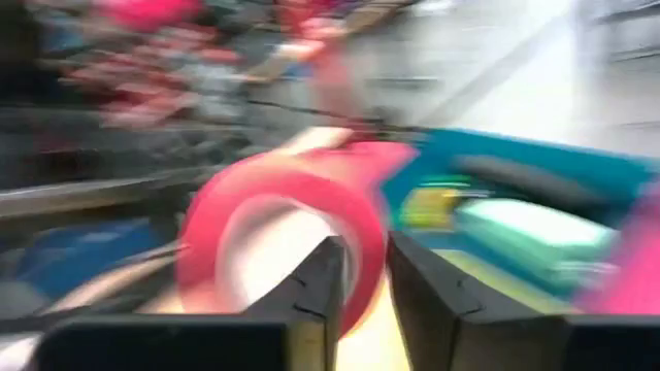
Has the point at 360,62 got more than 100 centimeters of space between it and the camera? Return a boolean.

true

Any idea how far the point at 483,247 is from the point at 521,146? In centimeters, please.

The straight-line distance between the point at 483,247 and the point at 521,146 is 12.1 centimeters.

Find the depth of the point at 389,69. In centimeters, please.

The depth of the point at 389,69 is 311.0 centimeters.

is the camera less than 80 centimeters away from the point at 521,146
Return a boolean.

true

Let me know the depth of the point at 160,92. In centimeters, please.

The point at 160,92 appears at a camera distance of 192.1 centimeters.

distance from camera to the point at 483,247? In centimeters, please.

The z-distance from the camera to the point at 483,247 is 35.4 centimeters.

